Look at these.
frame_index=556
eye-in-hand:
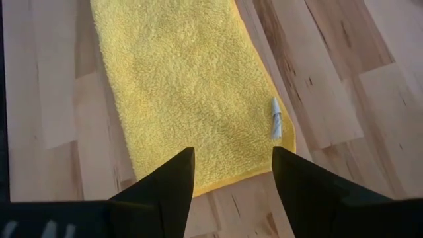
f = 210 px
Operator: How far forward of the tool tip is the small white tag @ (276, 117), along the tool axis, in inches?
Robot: About 2.8 inches.
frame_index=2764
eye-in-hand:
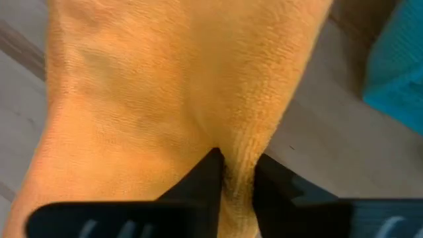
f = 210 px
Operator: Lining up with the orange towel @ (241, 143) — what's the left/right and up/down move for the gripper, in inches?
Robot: Right by 0.0 inches; up by 0.5 inches.
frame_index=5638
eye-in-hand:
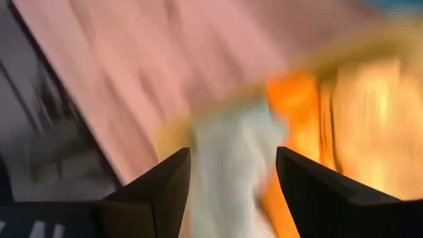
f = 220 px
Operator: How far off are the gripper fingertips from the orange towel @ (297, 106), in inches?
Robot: About 6.2 inches.
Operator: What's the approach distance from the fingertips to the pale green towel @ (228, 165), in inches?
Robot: About 5.8 inches.
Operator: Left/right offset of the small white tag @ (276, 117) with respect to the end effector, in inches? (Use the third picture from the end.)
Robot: Right by 1.6 inches.
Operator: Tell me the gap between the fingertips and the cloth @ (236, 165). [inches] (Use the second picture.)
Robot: About 0.7 inches.
